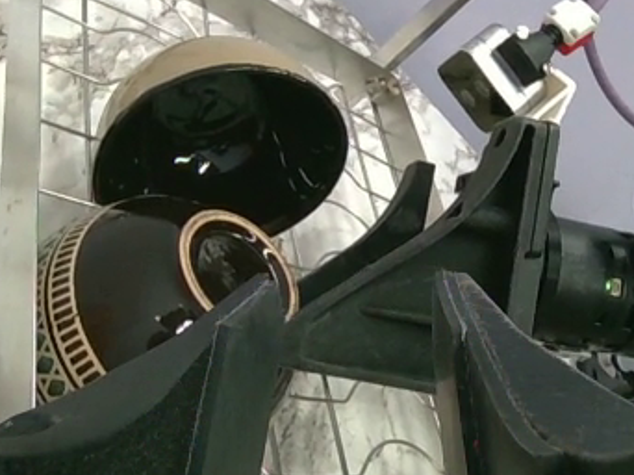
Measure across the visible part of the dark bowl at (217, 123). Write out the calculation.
True span ≈ 10.7 cm
Edges: (106, 108), (345, 153)
Span in the image = √((345 - 106)² + (153 - 108)²) = 243 px
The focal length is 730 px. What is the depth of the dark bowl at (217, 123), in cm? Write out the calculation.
Depth = focal length · true span / span in the image = 730 · 10.7 / 243 = 32.1 cm
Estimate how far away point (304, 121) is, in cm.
33.8
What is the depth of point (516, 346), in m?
0.10
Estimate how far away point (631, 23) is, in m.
0.77
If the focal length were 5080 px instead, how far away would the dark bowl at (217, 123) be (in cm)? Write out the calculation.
Depth = focal length · true span / span in the image = 5080 · 10.7 / 243 = 223.7 cm
